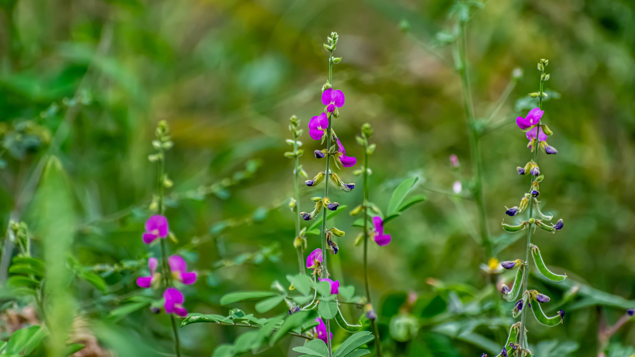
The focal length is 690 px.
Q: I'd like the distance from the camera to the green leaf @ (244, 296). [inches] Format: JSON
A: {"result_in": 11.5}
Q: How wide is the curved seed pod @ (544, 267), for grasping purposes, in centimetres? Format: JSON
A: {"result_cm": 0.4}
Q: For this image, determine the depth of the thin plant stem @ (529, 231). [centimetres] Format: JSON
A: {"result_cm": 28.7}
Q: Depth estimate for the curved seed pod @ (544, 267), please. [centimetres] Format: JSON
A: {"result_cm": 28.5}
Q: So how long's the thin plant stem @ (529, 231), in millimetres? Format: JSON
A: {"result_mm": 117}
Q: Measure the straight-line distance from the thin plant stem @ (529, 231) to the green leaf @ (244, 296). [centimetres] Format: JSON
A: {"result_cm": 12.3}
